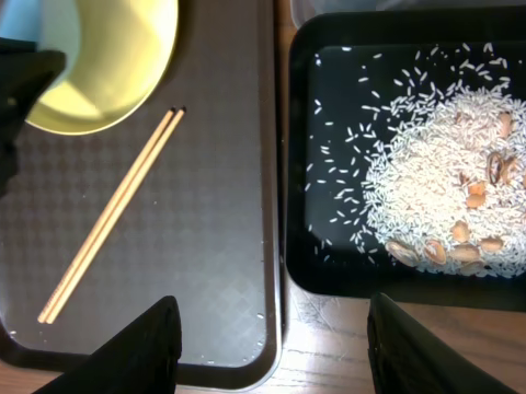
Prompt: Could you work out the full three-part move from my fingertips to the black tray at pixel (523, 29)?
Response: From the current fingertip position, the black tray at pixel (523, 29) is reached by moving 16.4 cm to the right, 7.5 cm up and 18.1 cm forward.

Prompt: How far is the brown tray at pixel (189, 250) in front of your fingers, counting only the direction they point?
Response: For the fingertips to be even with the brown tray at pixel (189, 250), the arm must advance 18.5 cm.

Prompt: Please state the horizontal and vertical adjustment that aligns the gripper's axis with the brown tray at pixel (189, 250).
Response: To line the gripper up with the brown tray at pixel (189, 250) in its own frame, it should move 6.8 cm to the left and 9.8 cm down.

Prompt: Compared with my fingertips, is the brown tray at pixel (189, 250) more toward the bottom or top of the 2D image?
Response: The brown tray at pixel (189, 250) is closer to the top edge than the fingertips.

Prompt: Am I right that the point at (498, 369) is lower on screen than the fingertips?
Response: Yes.

